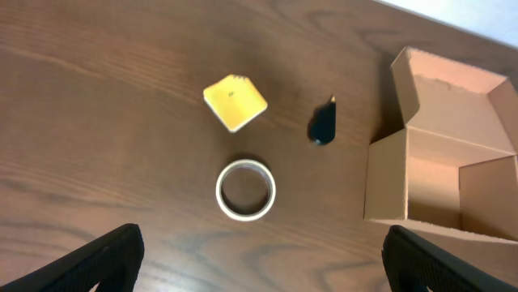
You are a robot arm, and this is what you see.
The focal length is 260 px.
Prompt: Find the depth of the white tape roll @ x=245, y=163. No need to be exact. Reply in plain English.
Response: Depth: 41 cm.

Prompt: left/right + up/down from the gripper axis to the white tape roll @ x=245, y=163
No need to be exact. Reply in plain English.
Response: Move the gripper 2 cm to the left and 13 cm down.

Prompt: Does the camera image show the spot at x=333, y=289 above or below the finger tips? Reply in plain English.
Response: The spot at x=333, y=289 appears below the finger tips in the camera image.

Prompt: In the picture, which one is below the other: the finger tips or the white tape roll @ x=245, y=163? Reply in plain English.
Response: The finger tips appear below the white tape roll @ x=245, y=163 in the picture.

